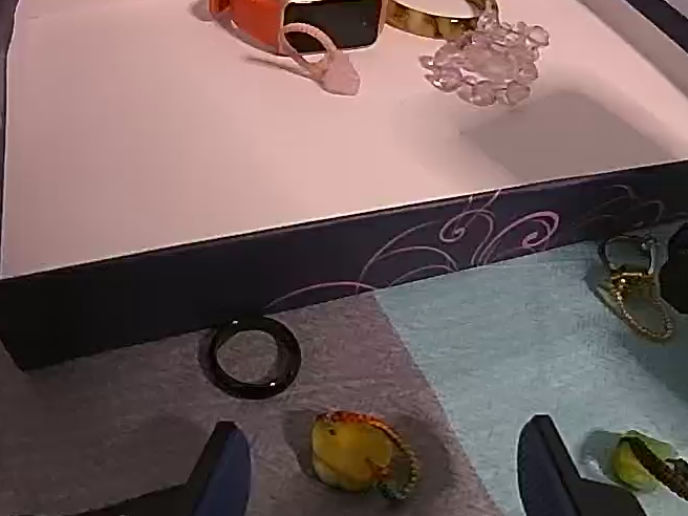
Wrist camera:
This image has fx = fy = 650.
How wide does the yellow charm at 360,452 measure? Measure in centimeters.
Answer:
1.7
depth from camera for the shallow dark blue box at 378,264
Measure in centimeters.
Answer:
16.3
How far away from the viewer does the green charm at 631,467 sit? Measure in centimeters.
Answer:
14.2
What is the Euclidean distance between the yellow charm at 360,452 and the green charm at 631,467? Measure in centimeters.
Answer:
6.6
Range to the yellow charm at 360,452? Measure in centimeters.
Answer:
13.2
